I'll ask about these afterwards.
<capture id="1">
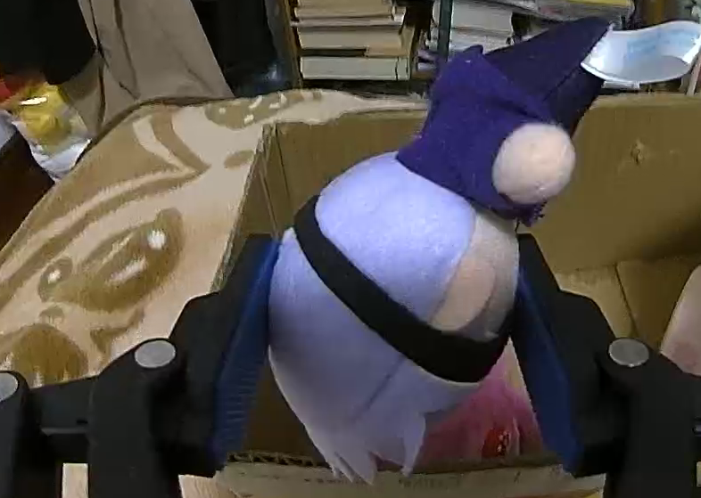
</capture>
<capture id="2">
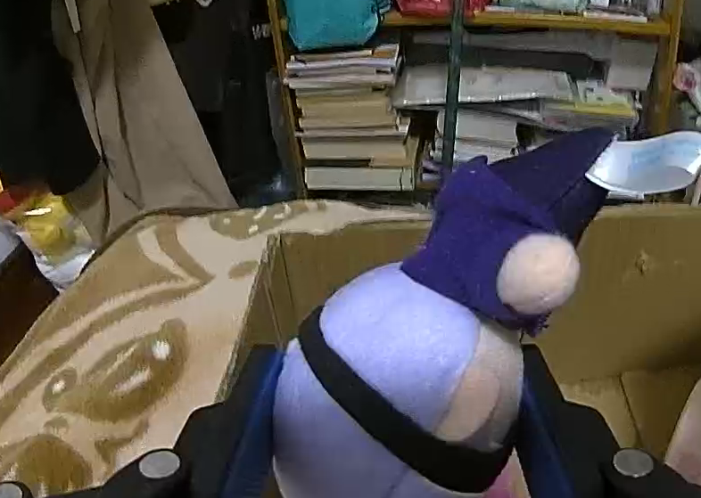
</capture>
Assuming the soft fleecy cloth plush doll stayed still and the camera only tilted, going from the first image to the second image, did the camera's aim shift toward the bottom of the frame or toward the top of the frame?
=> toward the top of the frame
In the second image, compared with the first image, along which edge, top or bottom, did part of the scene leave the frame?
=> bottom
